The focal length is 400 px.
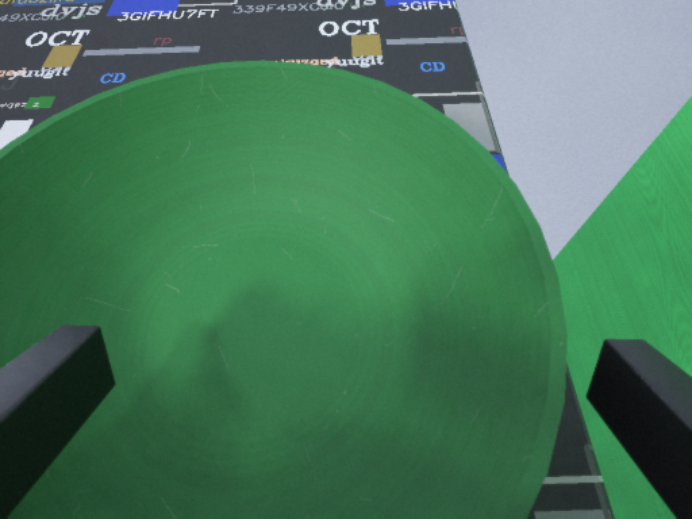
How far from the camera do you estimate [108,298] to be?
0.12 meters

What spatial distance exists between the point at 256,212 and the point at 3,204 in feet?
0.23

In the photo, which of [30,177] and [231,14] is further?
[231,14]

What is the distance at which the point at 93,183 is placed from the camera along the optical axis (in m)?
0.12

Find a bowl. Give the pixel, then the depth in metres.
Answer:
[284,302], 0.126 metres

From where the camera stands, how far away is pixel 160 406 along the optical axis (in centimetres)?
11.1

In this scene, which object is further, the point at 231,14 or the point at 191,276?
the point at 231,14

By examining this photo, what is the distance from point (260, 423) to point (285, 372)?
0.049 feet

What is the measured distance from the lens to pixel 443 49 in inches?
7.75

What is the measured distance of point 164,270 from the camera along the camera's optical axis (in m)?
0.13

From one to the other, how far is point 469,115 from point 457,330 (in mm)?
109

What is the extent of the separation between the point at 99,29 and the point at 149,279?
0.17 m

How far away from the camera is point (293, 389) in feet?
0.37

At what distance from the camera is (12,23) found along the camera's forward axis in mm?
216

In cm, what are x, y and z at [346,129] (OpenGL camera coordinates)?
(0.0, 4.2, -12.9)

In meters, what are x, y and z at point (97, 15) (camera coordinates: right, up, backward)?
(-0.135, 0.133, -0.219)

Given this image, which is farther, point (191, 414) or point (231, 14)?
point (231, 14)

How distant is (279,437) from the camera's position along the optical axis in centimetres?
10.6
